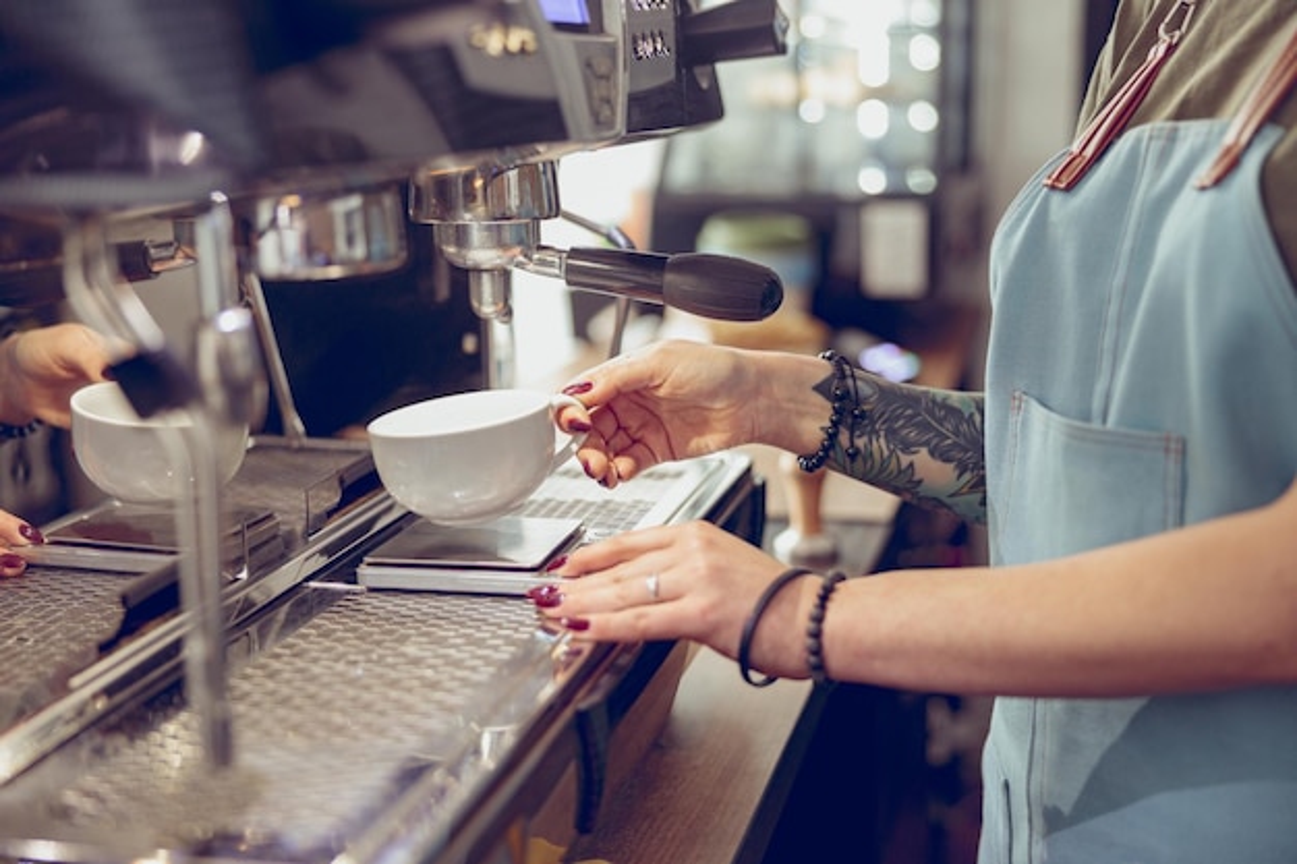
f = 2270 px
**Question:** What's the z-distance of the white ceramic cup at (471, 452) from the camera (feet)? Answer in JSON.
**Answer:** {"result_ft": 4.2}

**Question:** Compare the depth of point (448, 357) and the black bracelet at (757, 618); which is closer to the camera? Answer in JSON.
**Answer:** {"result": "black bracelet at (757, 618)"}

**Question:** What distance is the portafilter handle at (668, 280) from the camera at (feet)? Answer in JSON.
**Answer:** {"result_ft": 4.4}

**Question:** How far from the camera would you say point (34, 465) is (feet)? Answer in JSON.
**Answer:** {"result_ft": 4.3}

